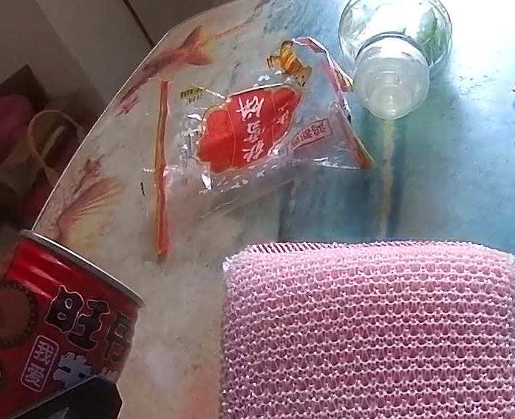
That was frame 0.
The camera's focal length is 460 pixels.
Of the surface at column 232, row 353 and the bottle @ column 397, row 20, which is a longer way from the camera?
The bottle @ column 397, row 20.

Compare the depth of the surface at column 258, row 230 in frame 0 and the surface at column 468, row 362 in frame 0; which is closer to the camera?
The surface at column 468, row 362 in frame 0.

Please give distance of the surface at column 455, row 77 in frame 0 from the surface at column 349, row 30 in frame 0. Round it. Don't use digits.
Three inches.

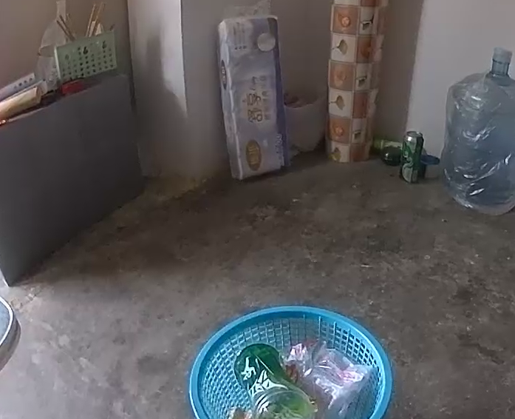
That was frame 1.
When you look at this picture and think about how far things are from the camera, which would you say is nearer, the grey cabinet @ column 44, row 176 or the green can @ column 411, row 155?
The grey cabinet.

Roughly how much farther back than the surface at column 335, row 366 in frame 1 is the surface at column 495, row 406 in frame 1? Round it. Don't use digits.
Three inches.

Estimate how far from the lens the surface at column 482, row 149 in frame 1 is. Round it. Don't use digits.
Forty-seven inches.

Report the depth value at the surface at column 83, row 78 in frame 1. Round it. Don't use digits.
Fifty inches.

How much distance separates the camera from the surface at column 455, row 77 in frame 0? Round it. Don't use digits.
Eleven inches.

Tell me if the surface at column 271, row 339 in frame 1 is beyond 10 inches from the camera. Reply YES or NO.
YES.

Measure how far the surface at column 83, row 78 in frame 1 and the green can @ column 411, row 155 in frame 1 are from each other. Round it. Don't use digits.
Forty-one inches.

